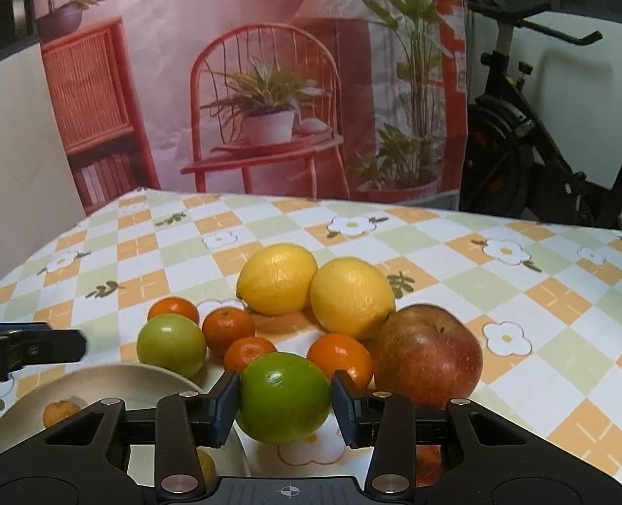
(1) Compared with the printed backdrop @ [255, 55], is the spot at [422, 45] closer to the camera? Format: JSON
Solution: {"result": false}
